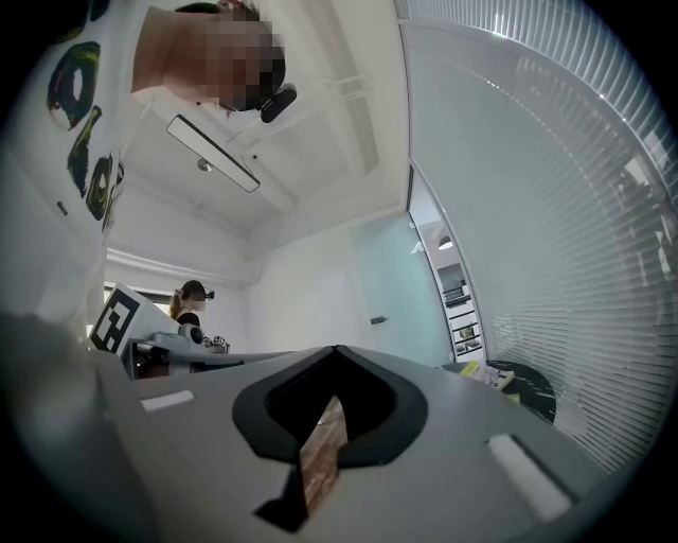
**From the camera, how far is point <408, 226>? A rough figure will do.**
about 2.0 meters

**What is the depth value of point <315, 229>? A rough figure will do.**
about 2.6 meters

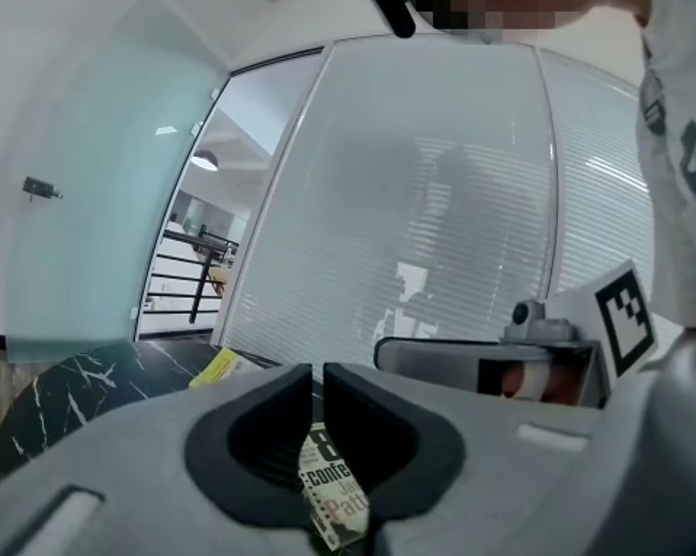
**From the camera, how far is point <154, 174>? A rough figure will do.**
about 1.0 meters

**What is the depth value of point <494, 230>? A rough figure will do.**
about 0.6 meters

